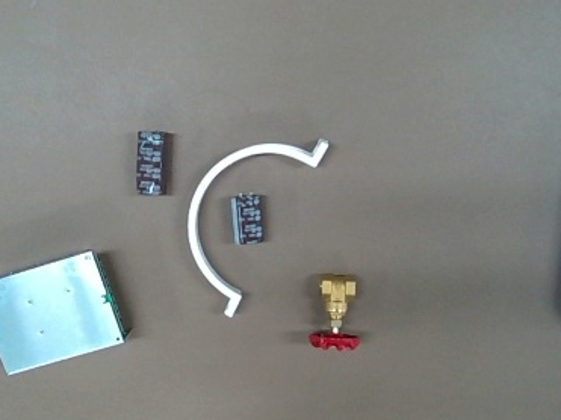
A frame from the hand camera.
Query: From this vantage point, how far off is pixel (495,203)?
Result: Approximately 23.9 inches
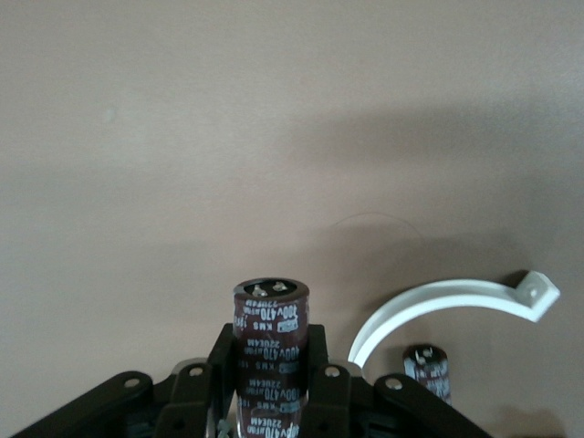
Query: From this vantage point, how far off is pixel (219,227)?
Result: Approximately 10.1 inches
